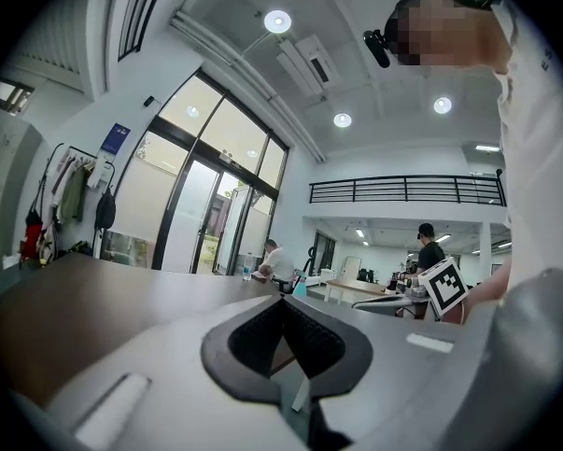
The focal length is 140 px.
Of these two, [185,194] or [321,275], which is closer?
[185,194]

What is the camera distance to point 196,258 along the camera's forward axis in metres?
2.46

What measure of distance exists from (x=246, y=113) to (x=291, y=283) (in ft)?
13.37

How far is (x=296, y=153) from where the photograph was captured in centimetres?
430.7

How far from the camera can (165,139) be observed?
185.6cm

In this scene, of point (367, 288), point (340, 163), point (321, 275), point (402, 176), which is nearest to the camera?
point (367, 288)

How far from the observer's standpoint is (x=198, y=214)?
8.214ft

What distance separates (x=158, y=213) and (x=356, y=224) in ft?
19.41

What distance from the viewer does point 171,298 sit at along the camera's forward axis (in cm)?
40.8

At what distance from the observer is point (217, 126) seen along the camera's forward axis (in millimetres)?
2559

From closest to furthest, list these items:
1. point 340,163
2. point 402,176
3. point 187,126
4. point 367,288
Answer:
point 367,288, point 187,126, point 402,176, point 340,163

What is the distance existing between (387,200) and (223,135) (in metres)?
4.41

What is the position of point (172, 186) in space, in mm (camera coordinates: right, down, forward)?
(-1911, -689, 2077)

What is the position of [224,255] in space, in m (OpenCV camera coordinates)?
(-1.378, 0.722, 3.247)

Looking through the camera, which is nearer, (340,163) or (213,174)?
(213,174)

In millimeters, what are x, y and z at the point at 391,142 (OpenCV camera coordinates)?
(3525, -2683, 3458)

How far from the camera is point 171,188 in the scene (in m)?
2.07

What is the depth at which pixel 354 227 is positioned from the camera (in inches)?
203.76

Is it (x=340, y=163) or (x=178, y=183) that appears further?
(x=340, y=163)

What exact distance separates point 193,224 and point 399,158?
5.69 m

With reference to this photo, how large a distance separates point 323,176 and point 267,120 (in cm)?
266.0

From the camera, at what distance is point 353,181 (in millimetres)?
4106

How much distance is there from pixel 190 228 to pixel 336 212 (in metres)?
3.86
